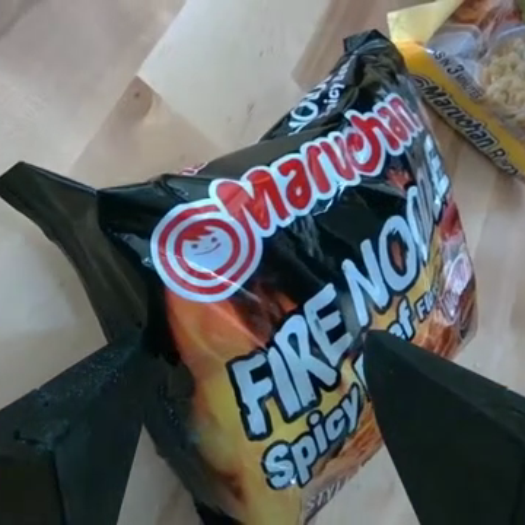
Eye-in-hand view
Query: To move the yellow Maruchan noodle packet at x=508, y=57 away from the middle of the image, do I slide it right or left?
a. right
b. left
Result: a. right
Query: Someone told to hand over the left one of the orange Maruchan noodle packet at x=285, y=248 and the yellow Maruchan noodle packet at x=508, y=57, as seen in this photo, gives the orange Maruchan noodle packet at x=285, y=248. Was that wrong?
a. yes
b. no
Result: b. no
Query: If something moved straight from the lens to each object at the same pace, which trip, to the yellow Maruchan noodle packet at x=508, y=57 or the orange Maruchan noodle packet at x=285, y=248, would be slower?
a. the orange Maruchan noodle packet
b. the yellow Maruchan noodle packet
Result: b. the yellow Maruchan noodle packet
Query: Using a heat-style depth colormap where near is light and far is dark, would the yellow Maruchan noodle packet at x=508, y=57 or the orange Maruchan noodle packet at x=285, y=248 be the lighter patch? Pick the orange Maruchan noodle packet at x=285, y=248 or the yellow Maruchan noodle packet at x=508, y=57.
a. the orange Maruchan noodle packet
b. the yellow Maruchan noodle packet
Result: a. the orange Maruchan noodle packet
